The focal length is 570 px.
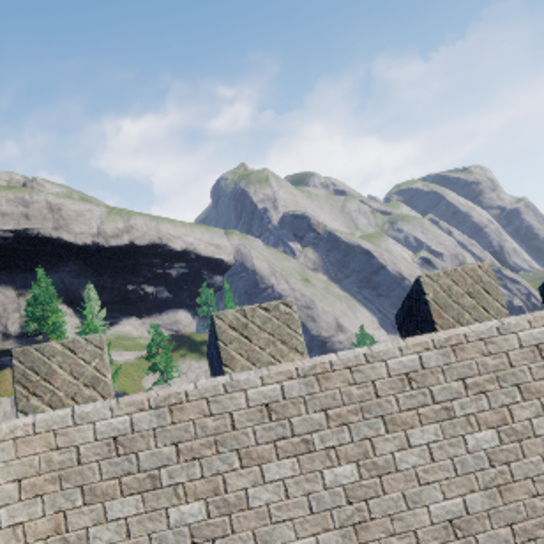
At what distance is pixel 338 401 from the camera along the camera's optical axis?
4.46m

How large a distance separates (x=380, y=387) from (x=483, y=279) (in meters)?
6.07

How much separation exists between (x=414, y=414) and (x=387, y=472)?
1.55 feet

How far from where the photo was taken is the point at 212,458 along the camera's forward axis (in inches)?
163

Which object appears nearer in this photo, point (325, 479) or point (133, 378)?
point (325, 479)

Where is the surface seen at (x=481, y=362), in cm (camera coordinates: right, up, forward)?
(160, -68, 483)

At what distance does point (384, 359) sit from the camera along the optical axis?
463 centimetres

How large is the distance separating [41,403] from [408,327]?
615 cm

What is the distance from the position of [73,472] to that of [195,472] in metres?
0.83

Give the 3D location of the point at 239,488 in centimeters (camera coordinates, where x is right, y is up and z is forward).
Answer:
(-27, -148, 414)

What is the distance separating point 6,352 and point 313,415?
263ft

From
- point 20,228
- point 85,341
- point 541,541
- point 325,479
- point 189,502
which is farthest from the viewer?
point 20,228

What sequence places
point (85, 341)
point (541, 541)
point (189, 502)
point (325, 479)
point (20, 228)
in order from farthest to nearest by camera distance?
point (20, 228) → point (85, 341) → point (541, 541) → point (325, 479) → point (189, 502)

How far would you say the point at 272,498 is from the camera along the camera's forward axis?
4.19 metres

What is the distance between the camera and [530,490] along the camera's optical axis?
4693mm

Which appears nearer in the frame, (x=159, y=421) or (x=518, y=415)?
(x=159, y=421)

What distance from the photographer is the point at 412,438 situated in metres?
4.55

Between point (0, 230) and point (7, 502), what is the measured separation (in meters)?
78.9

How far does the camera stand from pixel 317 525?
13.9 ft

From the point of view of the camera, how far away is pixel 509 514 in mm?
4605

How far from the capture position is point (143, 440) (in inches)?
159

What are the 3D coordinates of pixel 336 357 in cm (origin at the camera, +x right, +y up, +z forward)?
(45, -63, 455)

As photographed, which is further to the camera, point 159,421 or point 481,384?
point 481,384
